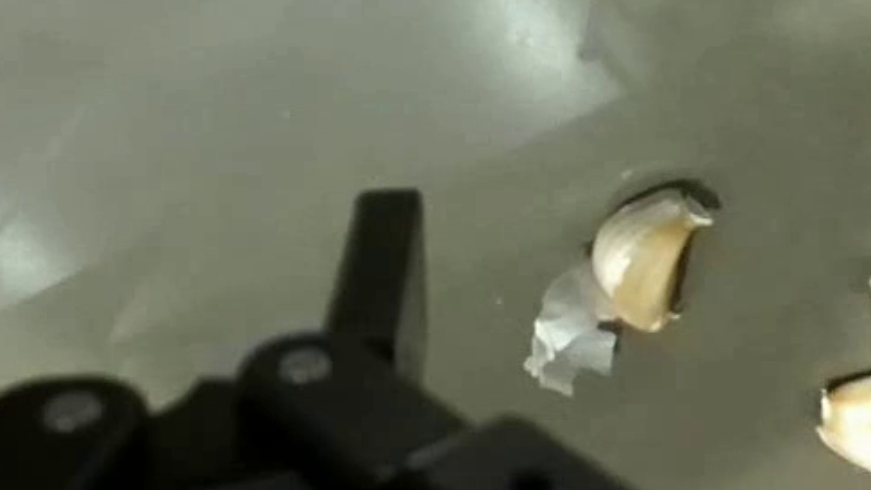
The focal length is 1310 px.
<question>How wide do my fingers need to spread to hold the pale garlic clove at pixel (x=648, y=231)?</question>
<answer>2 centimeters</answer>
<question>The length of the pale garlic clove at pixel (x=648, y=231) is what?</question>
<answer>3 centimeters</answer>
